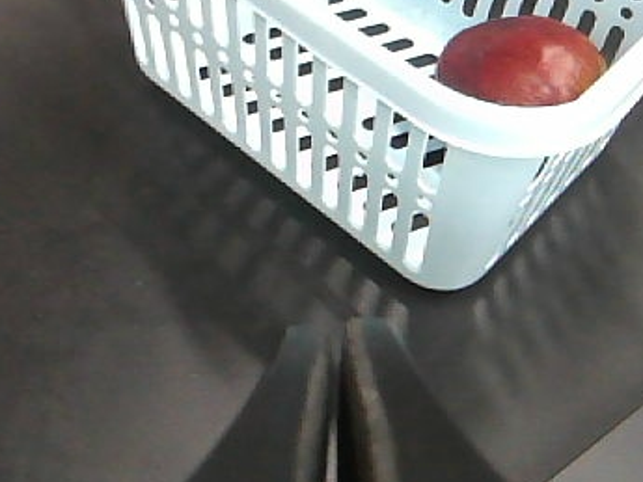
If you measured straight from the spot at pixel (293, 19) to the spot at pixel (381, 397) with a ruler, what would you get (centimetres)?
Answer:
24.4 cm
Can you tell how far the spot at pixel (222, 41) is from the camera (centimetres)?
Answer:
39.3 cm
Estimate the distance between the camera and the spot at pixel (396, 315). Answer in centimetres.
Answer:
42.1 cm
